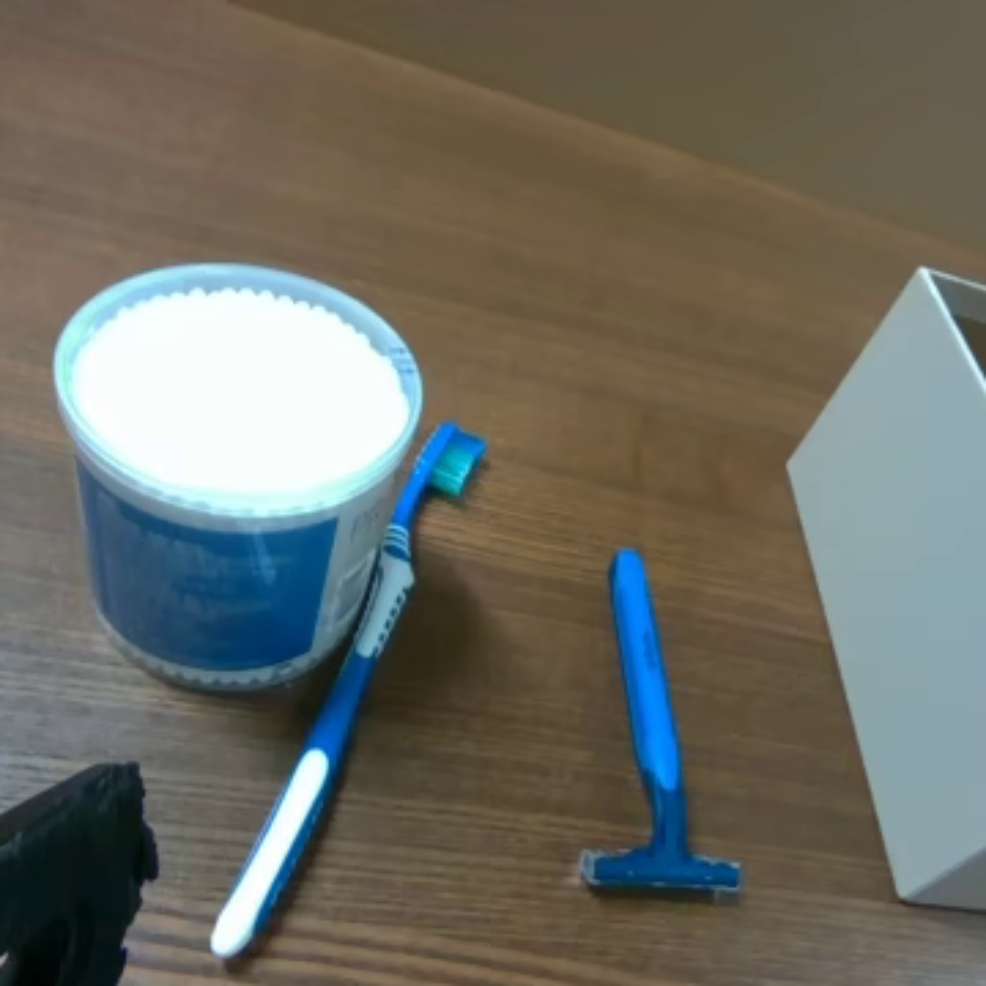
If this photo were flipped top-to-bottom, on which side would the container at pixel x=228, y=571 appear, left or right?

left

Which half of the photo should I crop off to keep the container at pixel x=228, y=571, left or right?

right

